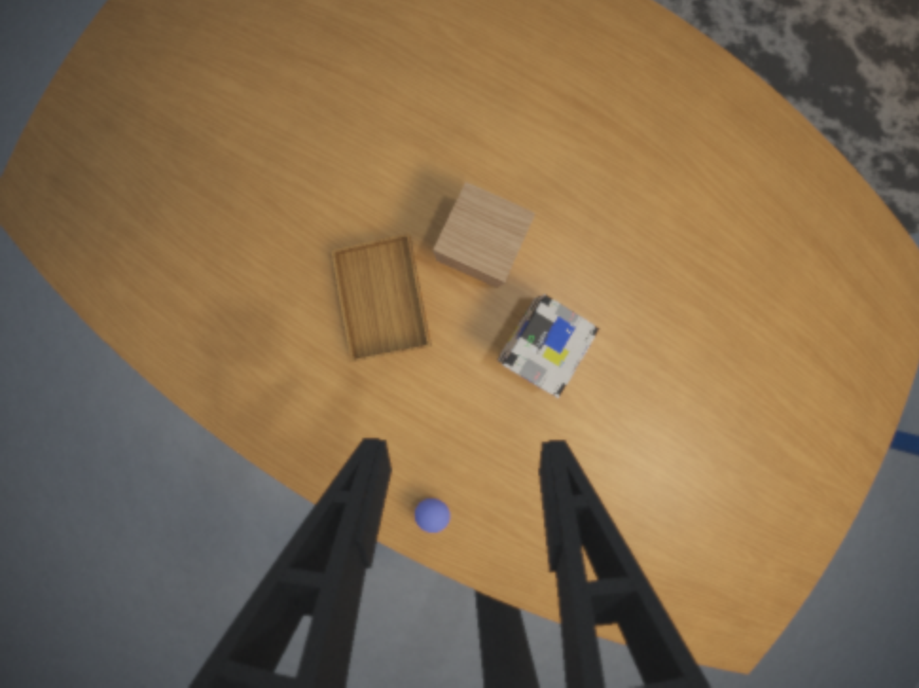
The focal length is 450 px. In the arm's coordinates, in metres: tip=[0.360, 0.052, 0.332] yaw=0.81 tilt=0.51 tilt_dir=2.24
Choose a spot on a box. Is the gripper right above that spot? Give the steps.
Box: pixel (548, 344)
Spot straight below the gripper: (457, 362)
Gap right in the picture ≈ 0.068 m
Gap up in the picture ≈ 0.017 m
Picture right, in the arm's axes = (cos(yaw), sin(yaw)) = (cos(0.81), sin(0.81)) = (0.689, 0.724)
Picture up, in the arm's axes = (-sin(yaw), cos(yaw)) = (-0.724, 0.689)
Move = gap right × picture right + gap up × picture up = 0.068 × (0.689, 0.724) + 0.017 × (-0.724, 0.689) = (0.035, 0.061) m
Goal = tip + move = (0.360, 0.052) + (0.035, 0.061) = (0.395, 0.113) m
Distance to move = √(0.035² + 0.061²) = 0.070 m
Lined up (within 0.02 m)? 0.070 ≥ 0.02, so no
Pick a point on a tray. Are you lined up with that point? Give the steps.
Tray: pixel (381, 298)
Spot straight below the gripper: (457, 362)
Gap right in the picture ≈ -0.063 m
Gap up in the picture ≈ 0.053 m
Picture right, in the arm's axes = (cos(yaw), sin(yaw)) = (cos(0.81), sin(0.81)) = (0.689, 0.724)
Picture up, in the arm's axes = (-sin(yaw), cos(yaw)) = (-0.724, 0.689)
Move = gap right × picture right + gap up × picture up = -0.063 × (0.689, 0.724) + 0.053 × (-0.724, 0.689) = (-0.082, -0.009) m
Goal = tip + move = (0.360, 0.052) + (-0.082, -0.009) = (0.278, 0.043) m
Distance to move = √((-0.082)² + (-0.009)²) = 0.082 m
Lined up (within 0.02 m)? 0.082 ≥ 0.02, so no
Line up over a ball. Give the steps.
Ball: pixel (432, 516)
Spot straight below the gripper: (457, 362)
Gap right in the picture ≈ -0.021 m
Gap up in the picture ≈ -0.125 m
Picture right, in the arm's axes = (cos(yaw), sin(yaw)) = (cos(0.81), sin(0.81)) = (0.689, 0.724)
Picture up, in the arm's axes = (-sin(yaw), cos(yaw)) = (-0.724, 0.689)
Move = gap right × picture right + gap up × picture up = -0.021 × (0.689, 0.724) + (-0.125) × (-0.724, 0.689) = (0.076, -0.101) m
Goal = tip + move = (0.360, 0.052) + (0.076, -0.101) = (0.436, -0.049) m
Distance to move = √(0.076² + (-0.101)²) = 0.126 m
Lined up before the move (within 0.02 m)? 0.126 ≥ 0.02, so no
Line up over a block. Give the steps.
Block: pixel (482, 235)
Spot straight below the gripper: (457, 362)
Gap right in the picture ≈ 0.018 m
Gap up in the picture ≈ 0.096 m
Picture right, in the arm's axes = (cos(yaw), sin(yaw)) = (cos(0.81), sin(0.81)) = (0.689, 0.724)
Picture up, in the arm's axes = (-sin(yaw), cos(yaw)) = (-0.724, 0.689)
Move = gap right × picture right + gap up × picture up = 0.018 × (0.689, 0.724) + 0.096 × (-0.724, 0.689) = (-0.057, 0.079) m
Goal = tip + move = (0.360, 0.052) + (-0.057, 0.079) = (0.303, 0.131) m
Distance to move = √((-0.057)² + 0.079²) = 0.097 m
Lined up before the move (within 0.02 m)? 0.097 ≥ 0.02, so no
